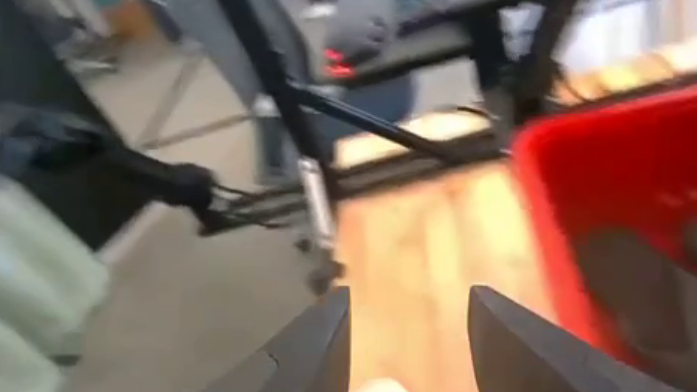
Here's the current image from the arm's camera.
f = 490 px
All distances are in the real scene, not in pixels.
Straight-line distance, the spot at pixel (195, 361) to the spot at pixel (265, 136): 91.7 centimetres.
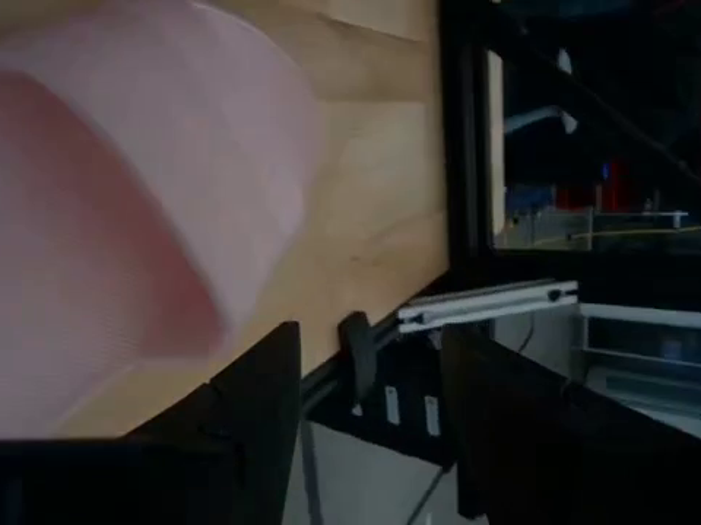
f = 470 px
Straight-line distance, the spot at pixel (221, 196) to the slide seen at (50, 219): 4.3 centimetres.
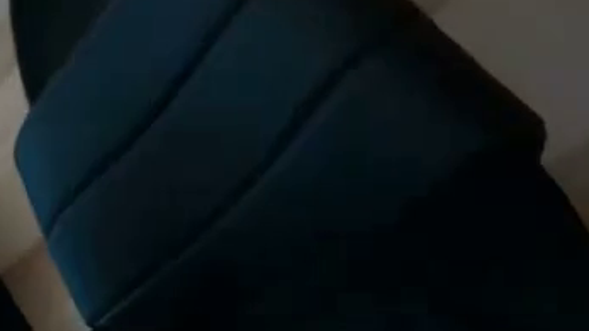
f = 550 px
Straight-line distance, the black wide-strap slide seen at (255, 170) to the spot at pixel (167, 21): 3.1 centimetres.
